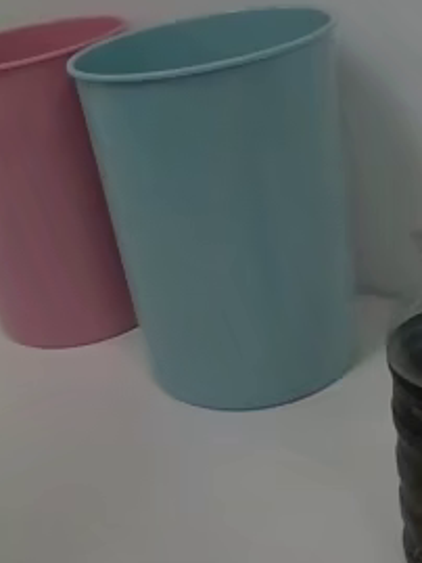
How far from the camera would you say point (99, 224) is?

From the lens, point (99, 224) is about 58 cm away.

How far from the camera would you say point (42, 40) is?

From the lens, point (42, 40) is about 65 cm away.

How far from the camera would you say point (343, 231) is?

From the lens, point (343, 231) is about 52 cm away.

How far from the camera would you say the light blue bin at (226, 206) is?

From the lens, the light blue bin at (226, 206) is about 46 cm away.

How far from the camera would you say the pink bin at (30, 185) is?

From the lens, the pink bin at (30, 185) is about 55 cm away.

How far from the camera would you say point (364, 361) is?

From the lens, point (364, 361) is about 55 cm away.

